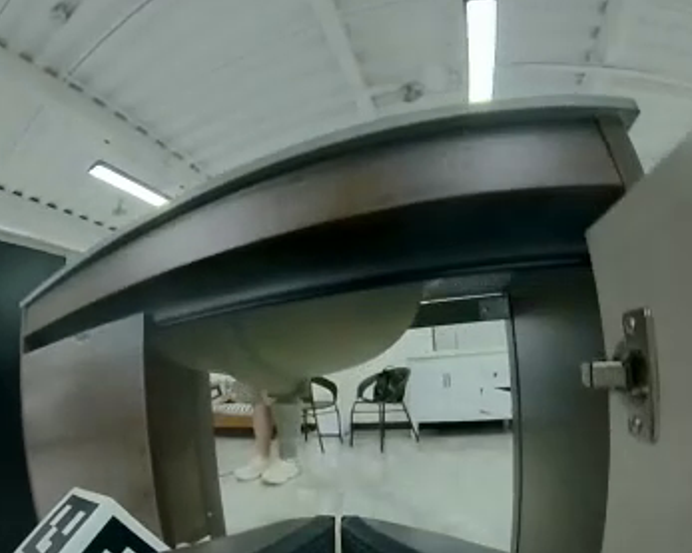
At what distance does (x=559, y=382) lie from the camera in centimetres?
24.6

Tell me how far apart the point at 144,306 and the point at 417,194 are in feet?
0.820

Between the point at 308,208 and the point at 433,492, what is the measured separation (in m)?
1.508

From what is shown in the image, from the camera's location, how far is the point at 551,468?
0.821 ft

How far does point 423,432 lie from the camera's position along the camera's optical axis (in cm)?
256.9

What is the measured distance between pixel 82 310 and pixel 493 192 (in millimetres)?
386

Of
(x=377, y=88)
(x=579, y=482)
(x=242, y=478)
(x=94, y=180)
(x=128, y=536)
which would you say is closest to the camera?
(x=128, y=536)

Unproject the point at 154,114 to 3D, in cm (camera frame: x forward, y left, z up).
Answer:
(234.2, 158.5, 146.6)

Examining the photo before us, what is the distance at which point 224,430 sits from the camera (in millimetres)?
2930

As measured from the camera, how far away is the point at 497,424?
2.479 meters

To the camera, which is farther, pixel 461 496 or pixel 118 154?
pixel 118 154

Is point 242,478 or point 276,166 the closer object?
point 276,166

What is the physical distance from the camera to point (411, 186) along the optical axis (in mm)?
178

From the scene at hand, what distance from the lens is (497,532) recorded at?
2.384 ft

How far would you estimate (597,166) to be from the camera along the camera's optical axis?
5.73 inches

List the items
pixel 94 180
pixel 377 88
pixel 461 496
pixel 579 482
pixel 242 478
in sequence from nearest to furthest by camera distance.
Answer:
pixel 579 482, pixel 461 496, pixel 242 478, pixel 377 88, pixel 94 180

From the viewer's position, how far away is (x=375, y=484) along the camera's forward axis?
1348 millimetres

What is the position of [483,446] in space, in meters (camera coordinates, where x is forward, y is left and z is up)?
(1.877, -1.054, -1.214)

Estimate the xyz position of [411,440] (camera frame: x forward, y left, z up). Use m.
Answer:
(2.317, -0.589, -1.401)

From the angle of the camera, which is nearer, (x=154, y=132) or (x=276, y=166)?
(x=276, y=166)

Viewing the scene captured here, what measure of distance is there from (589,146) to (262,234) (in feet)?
0.679

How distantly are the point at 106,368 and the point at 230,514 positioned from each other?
130.9cm

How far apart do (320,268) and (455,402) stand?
259.3cm
